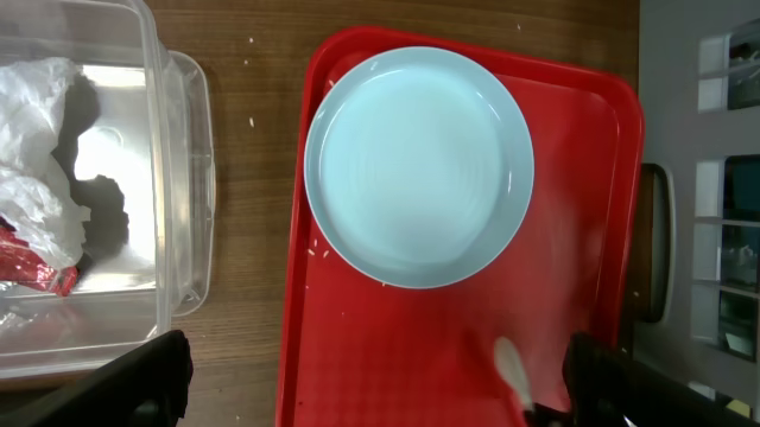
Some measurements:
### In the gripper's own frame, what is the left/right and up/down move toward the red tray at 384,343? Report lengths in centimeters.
0.4 centimeters right, 16.7 centimeters down.

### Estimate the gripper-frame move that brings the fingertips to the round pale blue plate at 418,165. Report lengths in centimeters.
3.1 centimeters right, 3.0 centimeters down, 23.1 centimeters forward.

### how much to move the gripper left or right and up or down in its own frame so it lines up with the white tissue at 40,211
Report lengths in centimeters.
19.9 centimeters left, 2.5 centimeters down.

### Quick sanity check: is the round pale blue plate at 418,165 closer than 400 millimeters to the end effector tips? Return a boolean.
True

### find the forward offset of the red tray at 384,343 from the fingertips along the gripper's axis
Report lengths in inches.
Roughly 6.8 inches.

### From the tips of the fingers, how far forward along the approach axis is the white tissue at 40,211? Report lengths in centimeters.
Roughly 13.1 centimeters.

